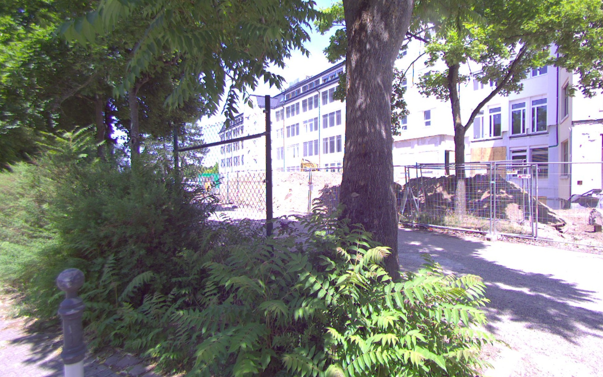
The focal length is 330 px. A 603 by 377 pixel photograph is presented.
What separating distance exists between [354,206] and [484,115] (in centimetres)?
3520

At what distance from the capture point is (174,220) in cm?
400

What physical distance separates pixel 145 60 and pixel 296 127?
62.9 m

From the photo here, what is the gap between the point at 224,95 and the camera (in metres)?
2.37

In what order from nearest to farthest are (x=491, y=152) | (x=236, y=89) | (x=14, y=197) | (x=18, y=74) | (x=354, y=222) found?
(x=236, y=89) < (x=354, y=222) < (x=14, y=197) < (x=18, y=74) < (x=491, y=152)

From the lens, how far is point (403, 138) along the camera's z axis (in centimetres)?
3689

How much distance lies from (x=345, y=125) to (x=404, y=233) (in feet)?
22.9

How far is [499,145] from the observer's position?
3110 centimetres

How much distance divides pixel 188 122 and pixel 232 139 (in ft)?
4.26

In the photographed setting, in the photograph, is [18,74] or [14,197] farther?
[18,74]

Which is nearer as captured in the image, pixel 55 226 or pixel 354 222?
pixel 354 222

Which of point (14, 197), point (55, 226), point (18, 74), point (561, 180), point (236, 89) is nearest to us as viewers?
point (236, 89)

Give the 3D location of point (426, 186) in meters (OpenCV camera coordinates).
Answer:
(5.63, -0.09, 14.76)

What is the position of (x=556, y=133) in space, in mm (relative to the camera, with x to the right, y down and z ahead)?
(20784, -4274, 26494)

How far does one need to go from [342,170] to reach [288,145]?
2552 inches

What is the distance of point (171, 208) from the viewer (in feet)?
12.7

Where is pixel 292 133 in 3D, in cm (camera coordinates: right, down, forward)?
(-163, -1035, 6504)

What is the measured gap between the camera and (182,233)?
4.48 m

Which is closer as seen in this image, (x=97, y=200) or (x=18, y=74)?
(x=97, y=200)

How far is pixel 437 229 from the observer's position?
993cm

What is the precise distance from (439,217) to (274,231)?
18.2ft

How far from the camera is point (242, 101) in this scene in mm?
2543

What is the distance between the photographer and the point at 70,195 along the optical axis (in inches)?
162
